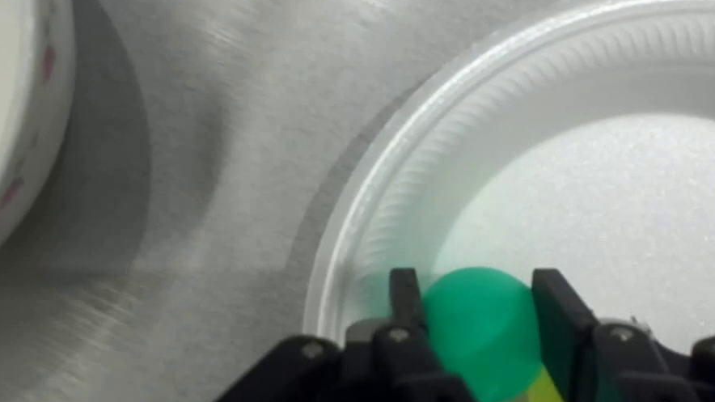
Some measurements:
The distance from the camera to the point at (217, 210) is 21 centimeters.
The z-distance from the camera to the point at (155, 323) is 21 centimeters.
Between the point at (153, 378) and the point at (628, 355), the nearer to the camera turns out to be the point at (628, 355).
